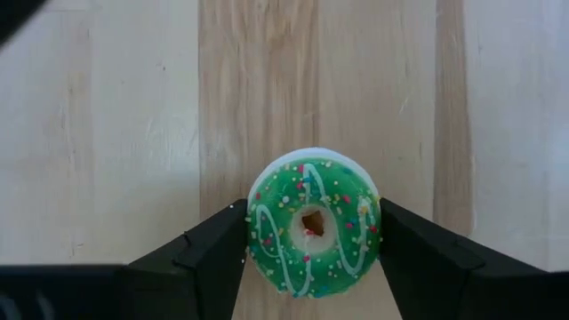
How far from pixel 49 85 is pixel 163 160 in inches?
2.09

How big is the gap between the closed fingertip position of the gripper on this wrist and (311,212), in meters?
0.015

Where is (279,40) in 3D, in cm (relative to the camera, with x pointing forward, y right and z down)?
(10.5, -0.3, -4.5)

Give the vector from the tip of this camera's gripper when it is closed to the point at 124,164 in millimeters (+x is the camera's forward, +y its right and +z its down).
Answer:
(1, -73, -18)

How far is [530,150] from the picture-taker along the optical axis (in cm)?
10.3

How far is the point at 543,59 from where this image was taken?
0.101 meters

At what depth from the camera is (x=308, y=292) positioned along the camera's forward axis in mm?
90

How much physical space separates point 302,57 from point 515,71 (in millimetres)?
76

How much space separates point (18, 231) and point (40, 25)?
0.266ft

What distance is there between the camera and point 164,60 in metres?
0.107

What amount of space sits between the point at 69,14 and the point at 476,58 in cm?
15.2

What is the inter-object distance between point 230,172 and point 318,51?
0.055 m

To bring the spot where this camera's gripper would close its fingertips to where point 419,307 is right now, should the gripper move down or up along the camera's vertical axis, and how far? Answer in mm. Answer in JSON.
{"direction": "down", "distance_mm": 18}

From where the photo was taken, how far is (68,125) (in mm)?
111

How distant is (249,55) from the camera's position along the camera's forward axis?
4.17 inches

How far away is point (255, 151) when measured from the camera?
0.107 m

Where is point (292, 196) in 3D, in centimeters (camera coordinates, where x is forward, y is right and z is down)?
(9.0, 0.2, 1.1)

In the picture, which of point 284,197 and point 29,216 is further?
point 29,216

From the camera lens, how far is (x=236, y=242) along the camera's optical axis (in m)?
0.086

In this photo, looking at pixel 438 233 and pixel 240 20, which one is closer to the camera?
pixel 438 233

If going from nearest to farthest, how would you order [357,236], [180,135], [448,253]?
[448,253], [357,236], [180,135]

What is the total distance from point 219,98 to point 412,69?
0.234ft

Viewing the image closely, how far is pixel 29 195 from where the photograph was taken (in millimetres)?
113

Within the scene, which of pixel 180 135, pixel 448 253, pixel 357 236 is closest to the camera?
pixel 448 253

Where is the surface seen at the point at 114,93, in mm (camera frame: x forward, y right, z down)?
(109, -66, -26)

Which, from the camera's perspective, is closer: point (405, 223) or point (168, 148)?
point (405, 223)

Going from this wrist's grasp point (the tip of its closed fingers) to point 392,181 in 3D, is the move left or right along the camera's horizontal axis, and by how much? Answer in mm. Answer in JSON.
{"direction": "right", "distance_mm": 29}
